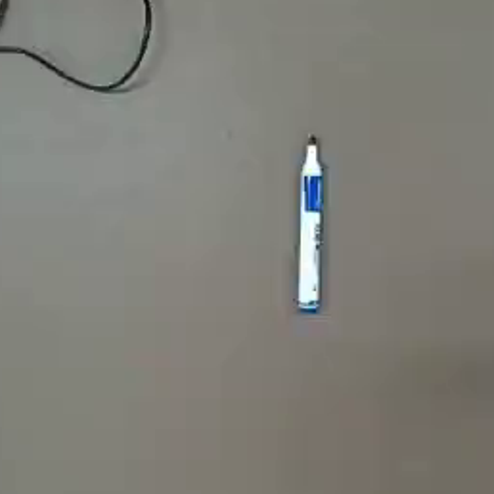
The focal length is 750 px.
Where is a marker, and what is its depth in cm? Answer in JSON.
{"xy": [311, 175], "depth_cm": 57.7}
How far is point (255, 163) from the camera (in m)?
0.583
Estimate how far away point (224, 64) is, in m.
0.575
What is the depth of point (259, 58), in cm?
57.3
